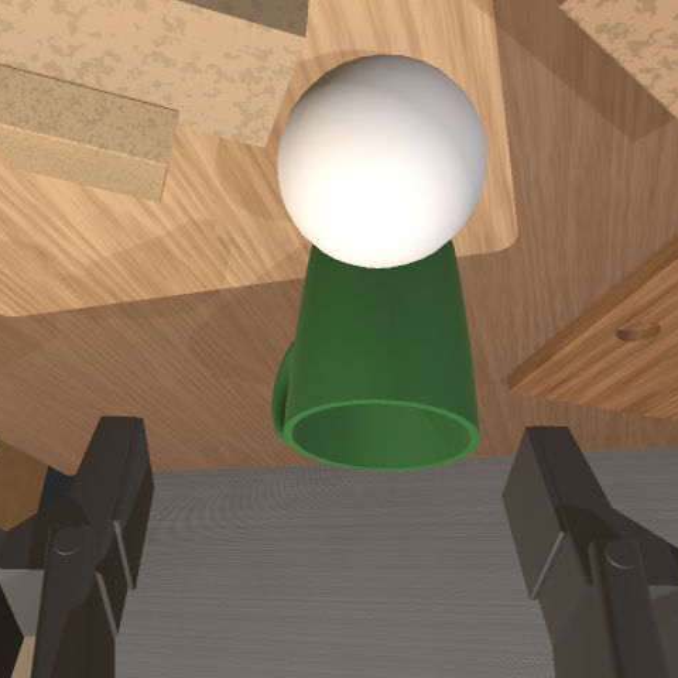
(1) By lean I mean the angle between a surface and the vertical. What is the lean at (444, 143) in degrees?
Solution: 27 deg
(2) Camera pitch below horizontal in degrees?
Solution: 29 deg
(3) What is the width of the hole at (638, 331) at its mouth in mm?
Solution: 20 mm
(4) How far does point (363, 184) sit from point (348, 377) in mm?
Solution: 84 mm
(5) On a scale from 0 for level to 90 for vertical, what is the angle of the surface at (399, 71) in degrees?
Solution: 79 deg
